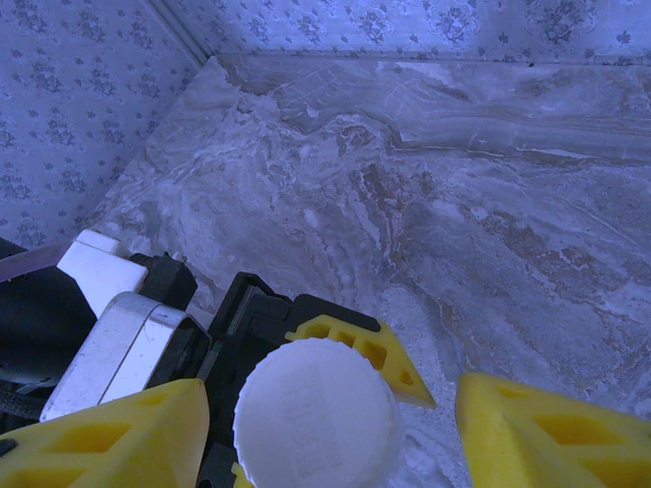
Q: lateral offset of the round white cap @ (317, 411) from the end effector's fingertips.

left by 0.3 cm

